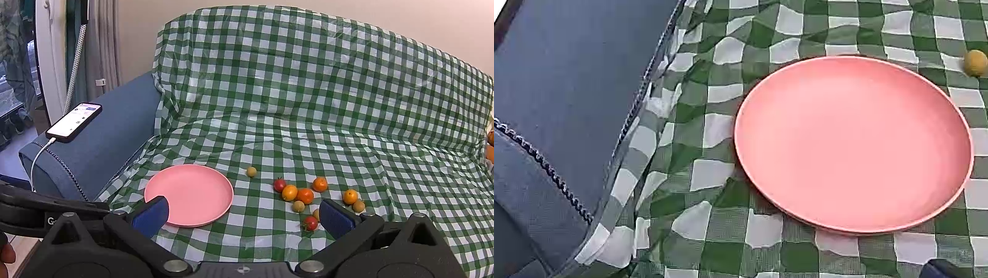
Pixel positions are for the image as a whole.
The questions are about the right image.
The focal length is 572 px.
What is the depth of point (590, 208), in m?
0.385
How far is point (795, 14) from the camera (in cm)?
62.4
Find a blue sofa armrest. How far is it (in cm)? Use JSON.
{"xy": [536, 88], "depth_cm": 35.9}
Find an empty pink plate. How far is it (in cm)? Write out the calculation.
Pixel: (851, 142)
Edge pixels: (735, 119), (971, 171)
Span in the image = √((971 − 735)² + (171 − 119)²) = 242 px
True span ≈ 20.3 cm
Depth = focal length × true span / span in the image = 572 × 20.3 / 242 = 48.0 cm
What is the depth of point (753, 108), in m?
0.499
